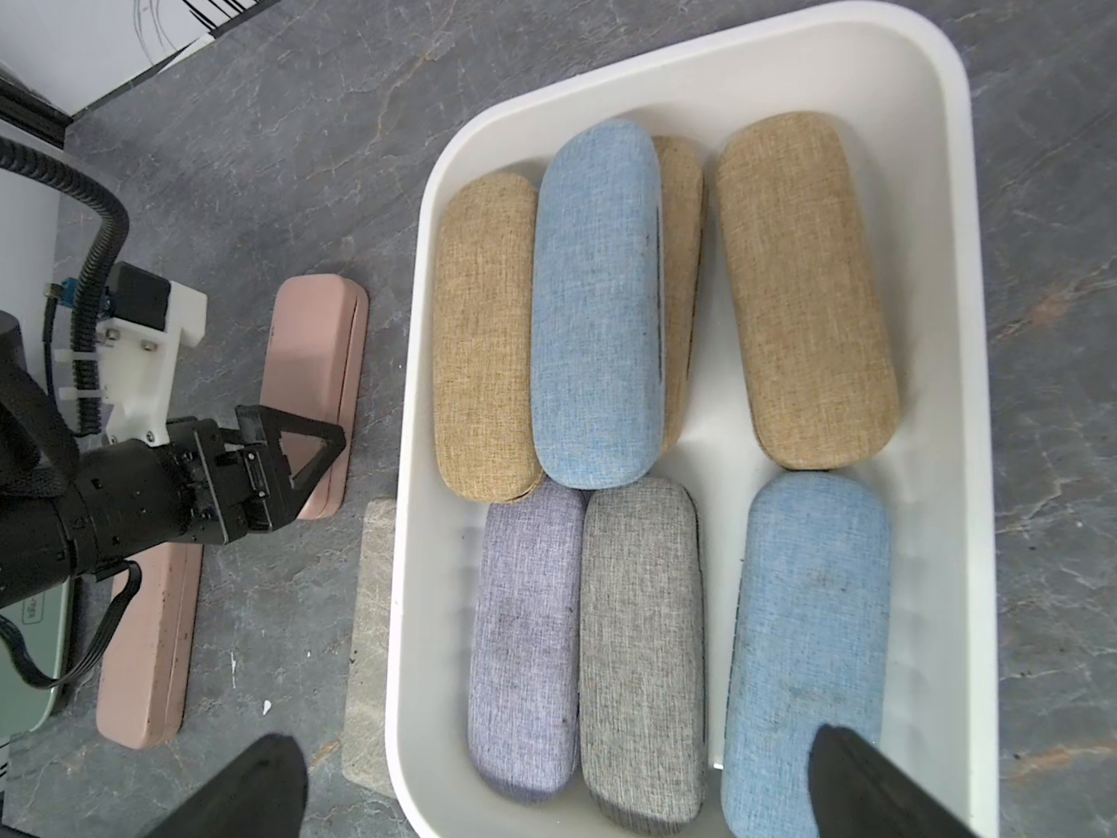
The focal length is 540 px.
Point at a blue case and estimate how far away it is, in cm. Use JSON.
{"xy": [596, 339], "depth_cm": 23.4}
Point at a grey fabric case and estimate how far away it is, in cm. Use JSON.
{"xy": [644, 615], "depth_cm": 25.1}
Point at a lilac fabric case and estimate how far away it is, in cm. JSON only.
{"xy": [521, 711], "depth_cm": 27.2}
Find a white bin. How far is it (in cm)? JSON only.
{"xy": [862, 62], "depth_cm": 22.6}
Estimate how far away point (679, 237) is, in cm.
26.5
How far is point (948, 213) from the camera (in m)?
0.196
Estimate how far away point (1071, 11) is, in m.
0.245
